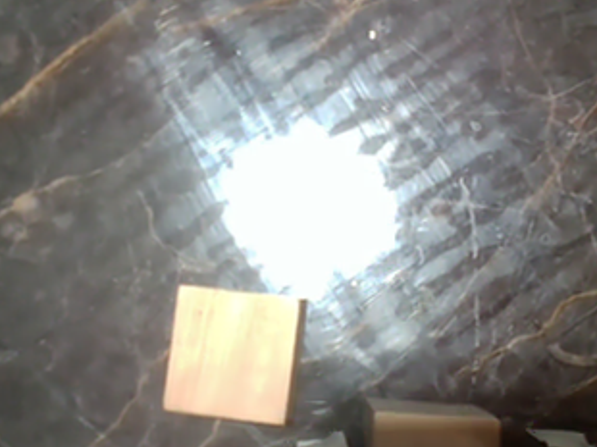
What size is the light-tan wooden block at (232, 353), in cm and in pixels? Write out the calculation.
Physical size ≈ 2.9 cm
Endpoints: (225, 417), (240, 292)
Size in the image = sqrt((240 - 225)^2 + (417 - 292)^2) = 126 px
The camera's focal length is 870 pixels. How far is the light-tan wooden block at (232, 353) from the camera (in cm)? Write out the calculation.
Depth = focal length * physical size / size in the image = 870 * 2.9 / 126 = 20.0 cm
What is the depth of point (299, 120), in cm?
23.5
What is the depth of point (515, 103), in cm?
23.2
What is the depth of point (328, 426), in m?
0.231
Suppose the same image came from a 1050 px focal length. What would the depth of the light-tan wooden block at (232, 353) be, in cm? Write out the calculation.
Depth = focal length * physical size / size in the image = 1050 * 2.9 / 126 = 24.2 cm
